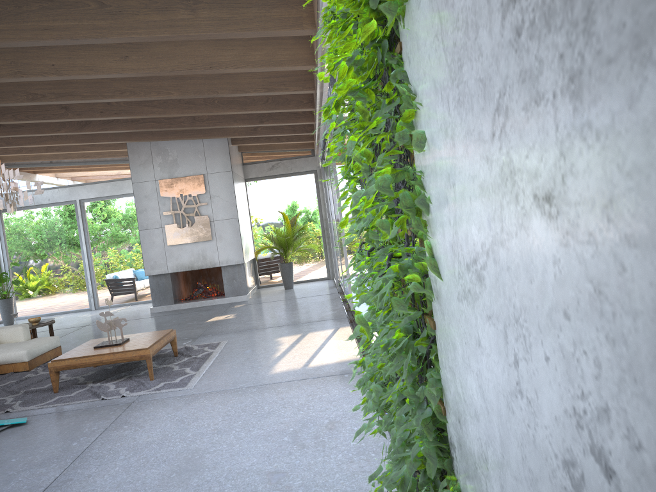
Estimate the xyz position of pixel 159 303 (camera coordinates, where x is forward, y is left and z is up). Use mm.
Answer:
(11800, 3506, -1191)

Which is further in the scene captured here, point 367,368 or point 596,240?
point 367,368

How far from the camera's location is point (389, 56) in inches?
53.9

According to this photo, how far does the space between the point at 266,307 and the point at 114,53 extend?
211 inches

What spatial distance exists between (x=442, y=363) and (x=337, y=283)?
10.7 m

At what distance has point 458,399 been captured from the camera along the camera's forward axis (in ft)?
3.89

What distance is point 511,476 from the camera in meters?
0.88

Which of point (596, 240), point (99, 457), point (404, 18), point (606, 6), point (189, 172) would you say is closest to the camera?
point (606, 6)

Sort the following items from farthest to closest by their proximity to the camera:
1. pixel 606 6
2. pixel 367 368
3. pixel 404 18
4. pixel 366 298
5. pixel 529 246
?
pixel 367 368 > pixel 366 298 > pixel 404 18 > pixel 529 246 > pixel 606 6

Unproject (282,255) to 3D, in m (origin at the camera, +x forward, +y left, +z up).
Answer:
(12.79, 1.03, -0.21)

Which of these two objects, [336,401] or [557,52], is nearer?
[557,52]

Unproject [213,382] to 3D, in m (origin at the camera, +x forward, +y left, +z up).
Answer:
(5.50, 1.11, -1.32)

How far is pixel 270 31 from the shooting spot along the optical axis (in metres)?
5.13

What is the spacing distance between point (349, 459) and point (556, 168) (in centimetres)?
307

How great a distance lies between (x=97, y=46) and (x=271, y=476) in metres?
5.12

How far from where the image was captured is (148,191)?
38.0 ft

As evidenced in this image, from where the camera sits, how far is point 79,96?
741 cm

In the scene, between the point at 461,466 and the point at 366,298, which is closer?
the point at 461,466

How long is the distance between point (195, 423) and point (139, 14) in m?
3.57

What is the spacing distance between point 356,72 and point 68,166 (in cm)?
1362

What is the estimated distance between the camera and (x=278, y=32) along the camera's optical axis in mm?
5152

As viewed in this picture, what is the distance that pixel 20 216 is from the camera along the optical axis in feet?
44.8

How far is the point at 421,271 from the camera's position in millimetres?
1377
